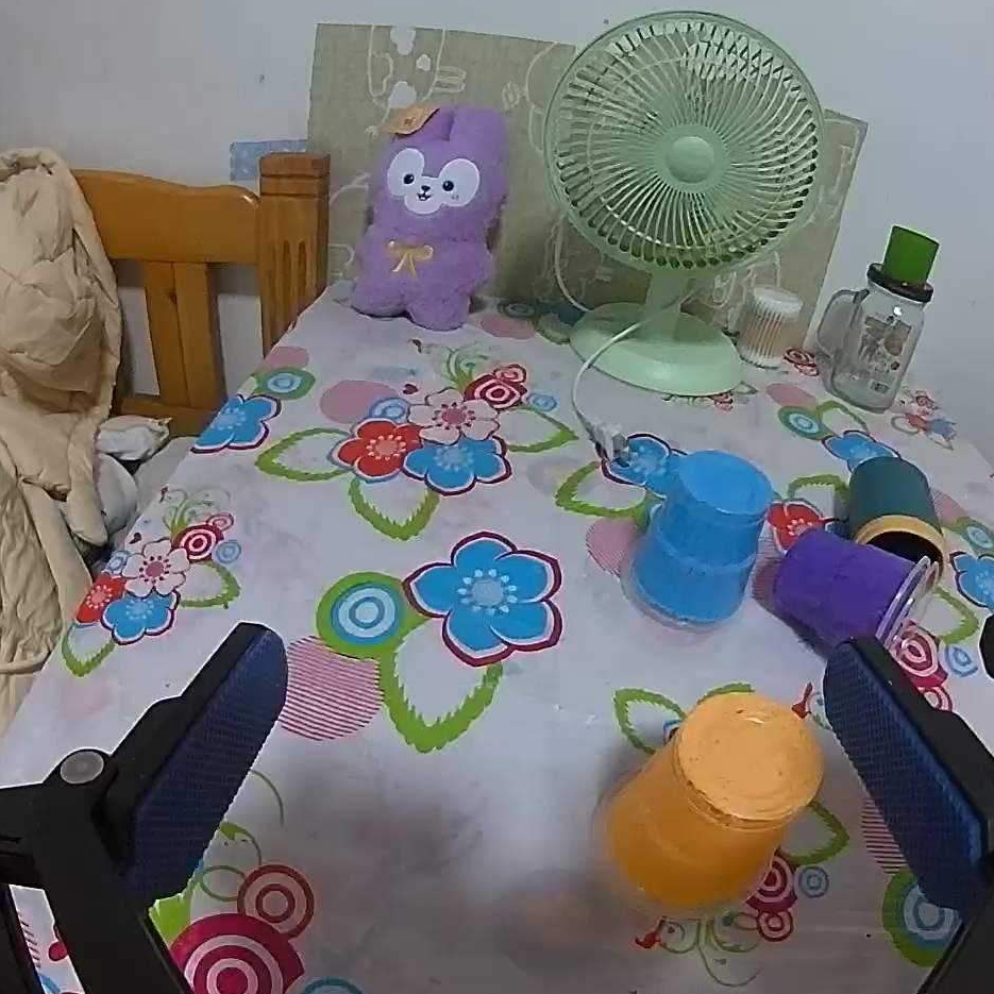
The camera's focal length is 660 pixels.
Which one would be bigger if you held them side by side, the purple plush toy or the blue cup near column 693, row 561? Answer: purple plush toy
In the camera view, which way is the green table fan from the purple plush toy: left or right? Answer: right
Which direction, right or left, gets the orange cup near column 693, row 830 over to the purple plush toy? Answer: left
